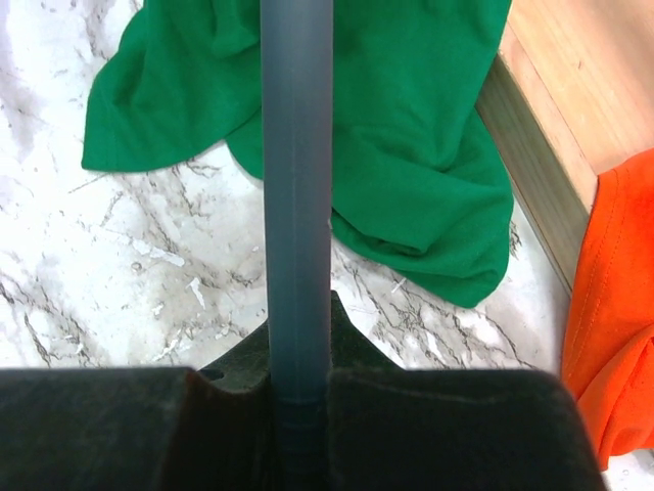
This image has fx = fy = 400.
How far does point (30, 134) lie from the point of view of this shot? It's 26.3 cm away.
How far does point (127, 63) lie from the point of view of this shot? It's 24.6 cm away.
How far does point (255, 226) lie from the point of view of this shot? It's 26.1 cm away.
